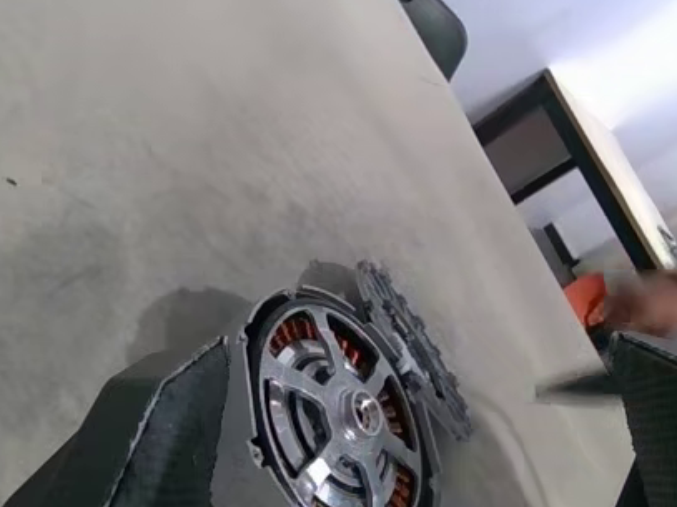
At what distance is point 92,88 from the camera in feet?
0.668

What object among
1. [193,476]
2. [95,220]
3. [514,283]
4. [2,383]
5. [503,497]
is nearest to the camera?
[193,476]

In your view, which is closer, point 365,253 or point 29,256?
point 29,256

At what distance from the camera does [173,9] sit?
10.88 inches

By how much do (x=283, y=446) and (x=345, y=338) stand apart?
0.058 metres

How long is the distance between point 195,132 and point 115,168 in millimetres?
52

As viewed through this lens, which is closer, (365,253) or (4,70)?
(4,70)

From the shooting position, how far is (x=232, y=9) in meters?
0.326

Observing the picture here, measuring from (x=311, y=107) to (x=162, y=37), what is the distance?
0.101m

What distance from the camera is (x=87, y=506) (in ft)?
0.199

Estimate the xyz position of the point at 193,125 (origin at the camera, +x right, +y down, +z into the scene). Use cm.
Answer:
(-5.2, -4.6, 24.0)

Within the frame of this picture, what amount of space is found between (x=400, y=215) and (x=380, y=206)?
2.2 cm

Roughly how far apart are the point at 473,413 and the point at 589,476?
0.134 metres

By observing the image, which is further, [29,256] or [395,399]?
[395,399]

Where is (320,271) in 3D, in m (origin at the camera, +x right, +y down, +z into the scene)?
(-0.007, 0.007, 0.257)

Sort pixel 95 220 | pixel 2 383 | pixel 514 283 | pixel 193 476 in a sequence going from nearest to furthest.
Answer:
pixel 193 476, pixel 2 383, pixel 95 220, pixel 514 283

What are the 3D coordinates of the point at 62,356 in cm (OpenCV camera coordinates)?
(-6.0, 2.3, 14.3)

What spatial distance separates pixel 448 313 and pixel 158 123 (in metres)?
0.187

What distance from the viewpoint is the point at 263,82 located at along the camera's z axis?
310 millimetres

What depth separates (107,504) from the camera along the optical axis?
0.061 m

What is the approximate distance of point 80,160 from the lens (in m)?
0.183

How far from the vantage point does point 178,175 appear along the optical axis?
21.6 cm

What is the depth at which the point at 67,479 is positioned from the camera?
6.4cm
